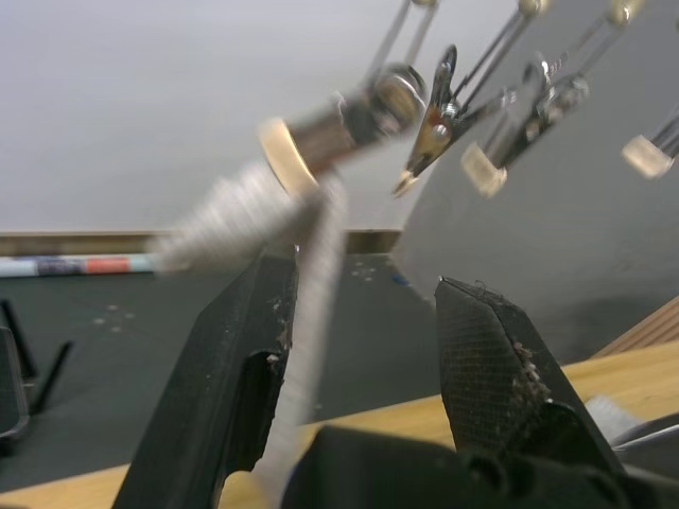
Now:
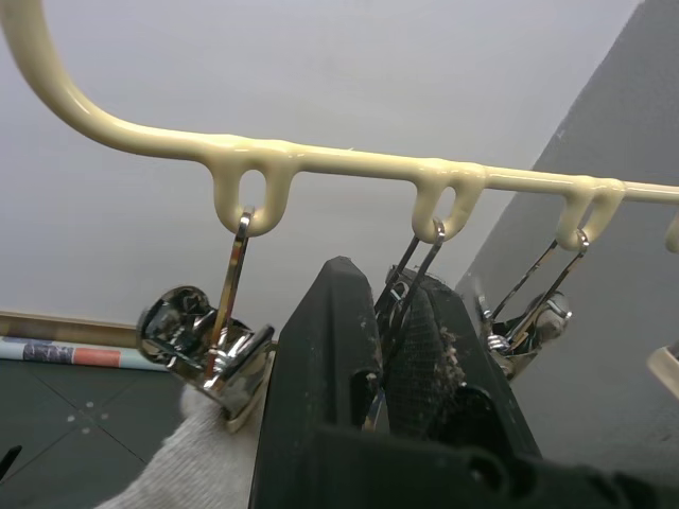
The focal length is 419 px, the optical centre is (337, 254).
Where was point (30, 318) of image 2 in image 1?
[32, 236]
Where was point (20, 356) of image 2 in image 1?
[35, 273]
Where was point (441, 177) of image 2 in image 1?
moved
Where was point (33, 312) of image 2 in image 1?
[34, 229]
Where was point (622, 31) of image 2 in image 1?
out of view
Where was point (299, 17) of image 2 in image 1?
out of view
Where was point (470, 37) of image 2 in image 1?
out of view
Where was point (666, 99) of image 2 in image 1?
out of view
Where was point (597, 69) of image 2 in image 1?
out of view
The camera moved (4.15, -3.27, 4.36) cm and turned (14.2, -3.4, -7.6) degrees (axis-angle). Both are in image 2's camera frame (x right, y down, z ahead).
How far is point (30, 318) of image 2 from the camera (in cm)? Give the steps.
Same point in image 1: (32, 236)
Lens distortion: small
Without the rotation = (32, 236) rotated by (-14.2, 3.4, 7.6) degrees = (64, 302)
Shift in x = 64 - 30 = 34 px
Pixels from centre = 64 - 337 = -273 px
Depth = (focal length * move right - pixels from centre * move ahead) / shift = (419 * 4.15 - (-273) * 4.36) / 34 = (1738.85 - (-1190.28)) / 34 = 2929.13 / 34 = 86.2 cm
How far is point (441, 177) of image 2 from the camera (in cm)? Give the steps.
Same point in image 1: it moved, so can't triangulate
Depth by eye ≈ 10.7 cm
